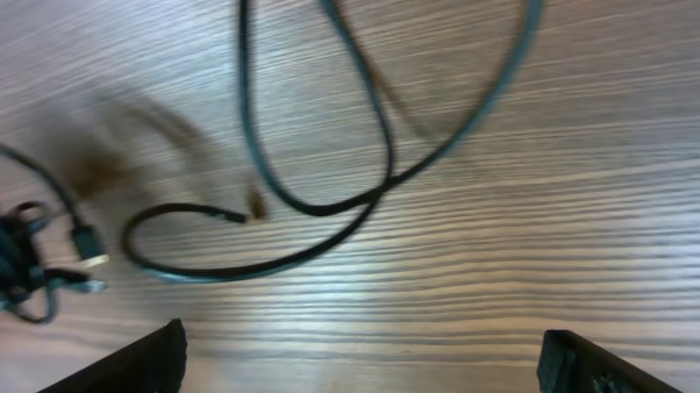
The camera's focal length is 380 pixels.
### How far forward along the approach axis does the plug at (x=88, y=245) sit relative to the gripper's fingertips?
Around 13.6 centimetres forward.

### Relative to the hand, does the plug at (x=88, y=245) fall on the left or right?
My answer: left.

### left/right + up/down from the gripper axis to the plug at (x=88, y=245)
It's 18.1 centimetres left and 5.1 centimetres down.

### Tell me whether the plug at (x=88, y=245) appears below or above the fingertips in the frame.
The plug at (x=88, y=245) appears above the fingertips in the frame.

